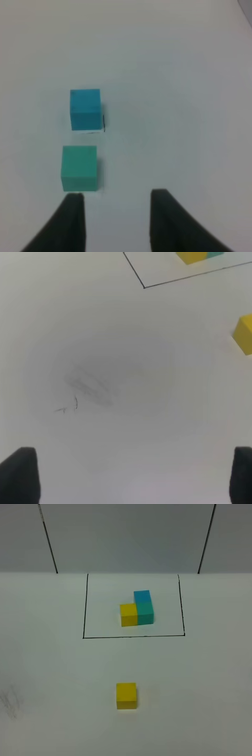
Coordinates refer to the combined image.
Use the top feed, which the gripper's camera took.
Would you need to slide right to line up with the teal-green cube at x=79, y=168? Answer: No.
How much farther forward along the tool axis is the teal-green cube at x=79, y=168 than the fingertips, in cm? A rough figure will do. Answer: That'd be 22 centimeters.
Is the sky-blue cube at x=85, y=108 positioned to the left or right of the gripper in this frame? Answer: Should be left.
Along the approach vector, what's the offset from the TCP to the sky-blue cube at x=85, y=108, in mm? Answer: Still 288 millimeters.
